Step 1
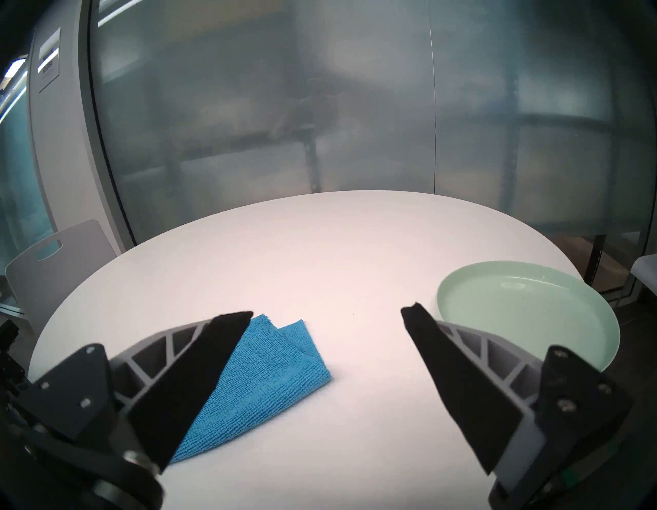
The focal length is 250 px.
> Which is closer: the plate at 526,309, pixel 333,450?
Pixel 333,450
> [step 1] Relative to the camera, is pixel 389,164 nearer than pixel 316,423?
No
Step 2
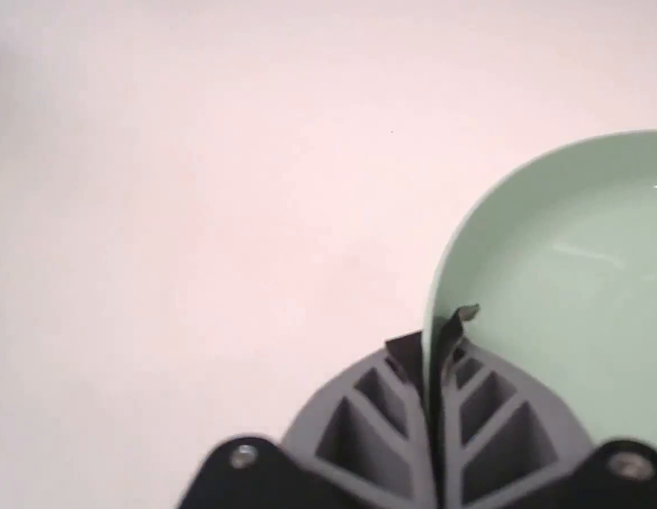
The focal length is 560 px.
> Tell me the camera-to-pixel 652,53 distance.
Roughly 25.2 cm
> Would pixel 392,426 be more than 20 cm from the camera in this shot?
No
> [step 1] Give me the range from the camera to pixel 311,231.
Roughly 53.7 cm
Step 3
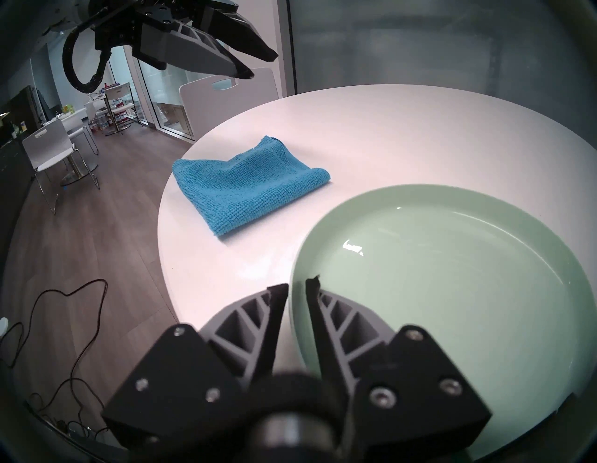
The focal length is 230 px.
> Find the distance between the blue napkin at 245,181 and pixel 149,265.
Roughly 128.2 cm
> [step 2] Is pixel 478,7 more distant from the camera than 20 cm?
Yes
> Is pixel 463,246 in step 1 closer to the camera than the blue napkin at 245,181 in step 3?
No
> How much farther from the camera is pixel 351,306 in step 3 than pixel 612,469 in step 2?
2.1 cm
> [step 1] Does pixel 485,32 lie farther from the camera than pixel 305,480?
Yes
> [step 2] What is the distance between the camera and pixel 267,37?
Roughly 29.1 cm
